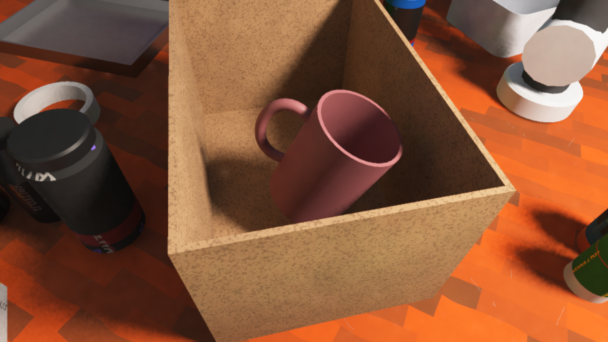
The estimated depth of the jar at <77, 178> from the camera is 29 cm.
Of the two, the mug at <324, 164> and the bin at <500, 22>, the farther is the bin.
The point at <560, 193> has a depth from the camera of 44 cm.
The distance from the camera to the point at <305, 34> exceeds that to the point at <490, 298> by 9 cm.
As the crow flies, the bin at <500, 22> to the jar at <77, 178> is 61 cm.
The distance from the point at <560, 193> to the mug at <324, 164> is 32 cm.
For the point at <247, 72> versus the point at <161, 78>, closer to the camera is the point at <247, 72>.
